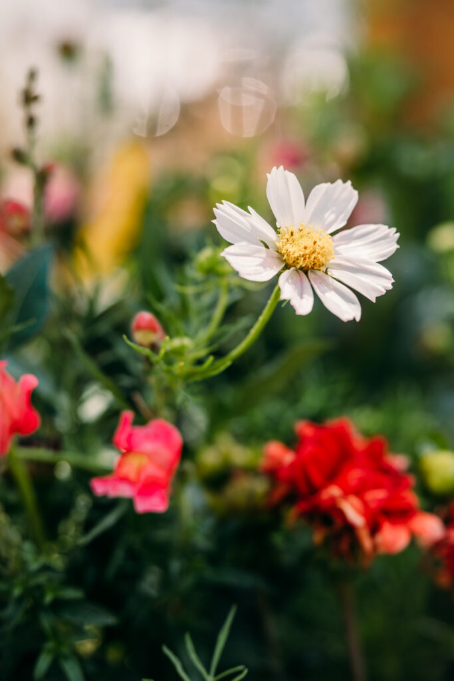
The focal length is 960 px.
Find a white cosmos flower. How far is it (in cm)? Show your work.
Location: (310, 246)
Edges: (215, 209), (393, 280)
Span in pixels = √((393 - 215)² + (280 - 209)²) = 192 px
Actual span ≈ 6.6 cm
Distance = focal length × actual span / span in pixels = 960 × 6.6 / 192 = 33.0 cm
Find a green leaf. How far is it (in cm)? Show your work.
Location: (30, 292)
Edges: (22, 343), (39, 247)
Span in pixels = √((39 - 22)² + (343 - 247)²) = 97 px
Actual span ≈ 4.3 cm
Distance = focal length × actual span / span in pixels = 960 × 4.3 / 97 = 42.6 cm
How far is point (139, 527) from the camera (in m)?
0.413
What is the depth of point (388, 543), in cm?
37.2
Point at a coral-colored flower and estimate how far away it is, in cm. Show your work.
Location: (349, 489)
Edges: (268, 443), (433, 543)
Span in pixels = √((433 - 268)² + (543 - 443)²) = 193 px
Actual span ≈ 7.8 cm
Distance = focal length × actual span / span in pixels = 960 × 7.8 / 193 = 38.8 cm
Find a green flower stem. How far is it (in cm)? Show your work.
Location: (27, 495)
Edges: (12, 447), (42, 547)
Span in pixels = √((42 - 12)² + (547 - 447)²) = 104 px
Actual span ≈ 4.3 cm
Distance = focal length × actual span / span in pixels = 960 × 4.3 / 104 = 39.7 cm
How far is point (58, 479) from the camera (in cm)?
44.1
